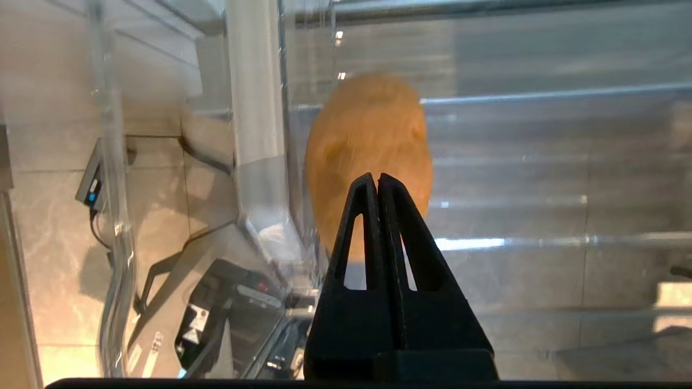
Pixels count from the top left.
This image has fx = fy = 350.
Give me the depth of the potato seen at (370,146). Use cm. 15 cm.
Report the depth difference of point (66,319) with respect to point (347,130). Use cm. 116 cm.
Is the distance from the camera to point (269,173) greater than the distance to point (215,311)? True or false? False.
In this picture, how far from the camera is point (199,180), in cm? 116 cm.
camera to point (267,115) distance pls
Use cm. 18 cm.
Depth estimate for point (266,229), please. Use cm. 18 cm.
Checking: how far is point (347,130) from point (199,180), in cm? 112 cm.
